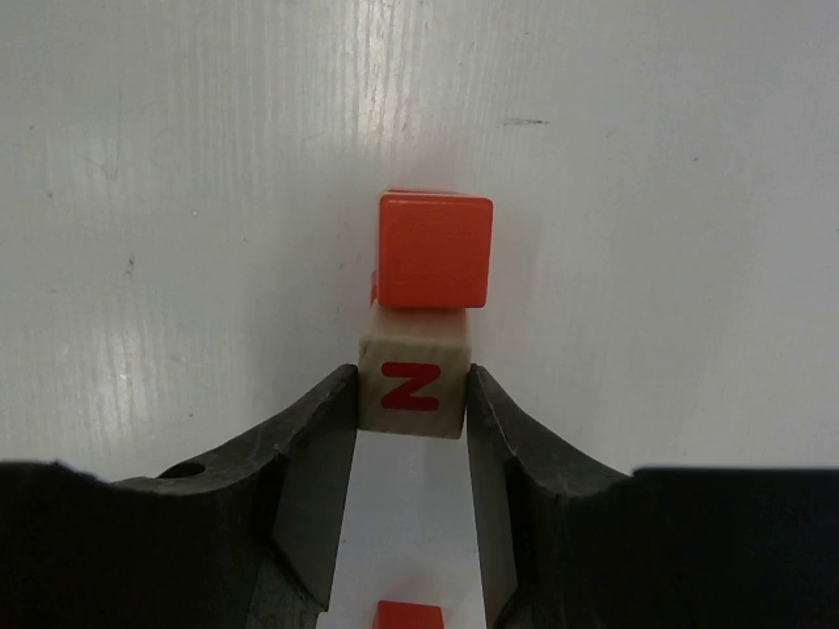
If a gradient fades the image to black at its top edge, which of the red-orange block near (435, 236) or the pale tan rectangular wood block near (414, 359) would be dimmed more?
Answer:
the red-orange block
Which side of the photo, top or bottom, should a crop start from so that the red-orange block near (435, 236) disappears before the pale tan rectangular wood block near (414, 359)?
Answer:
top
